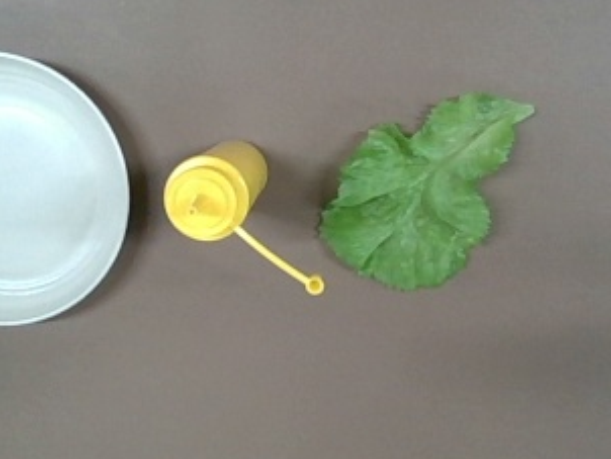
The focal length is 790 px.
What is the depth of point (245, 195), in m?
0.442
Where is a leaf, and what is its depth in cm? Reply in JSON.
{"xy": [405, 221], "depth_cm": 57.4}
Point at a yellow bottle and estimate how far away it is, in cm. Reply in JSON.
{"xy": [211, 191], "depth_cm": 43.0}
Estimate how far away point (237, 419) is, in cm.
61.2
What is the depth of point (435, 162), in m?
0.561
